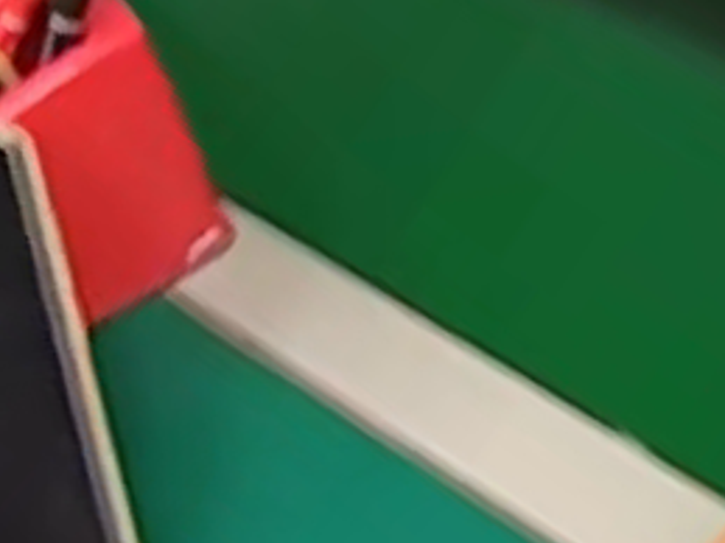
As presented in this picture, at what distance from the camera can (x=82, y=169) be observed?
0.569m

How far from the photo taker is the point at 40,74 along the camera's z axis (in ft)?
1.868

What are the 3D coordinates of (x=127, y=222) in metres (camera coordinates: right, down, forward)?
(-0.075, -0.016, 0.590)

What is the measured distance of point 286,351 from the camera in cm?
60.6

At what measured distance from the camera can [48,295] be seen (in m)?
0.530

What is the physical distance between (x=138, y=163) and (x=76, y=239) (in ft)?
0.101

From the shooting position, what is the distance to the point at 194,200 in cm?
61.1

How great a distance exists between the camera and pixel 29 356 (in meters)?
0.525

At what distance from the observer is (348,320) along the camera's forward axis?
62.6 cm

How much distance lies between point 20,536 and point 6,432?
30 mm

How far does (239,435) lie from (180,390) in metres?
0.023

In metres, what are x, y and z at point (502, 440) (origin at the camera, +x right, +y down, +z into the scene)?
(0.046, 0.055, 0.593)

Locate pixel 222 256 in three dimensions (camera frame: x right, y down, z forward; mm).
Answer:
(-48, -5, 630)

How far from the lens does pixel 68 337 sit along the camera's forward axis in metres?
0.532

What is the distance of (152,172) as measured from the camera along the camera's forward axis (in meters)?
0.588
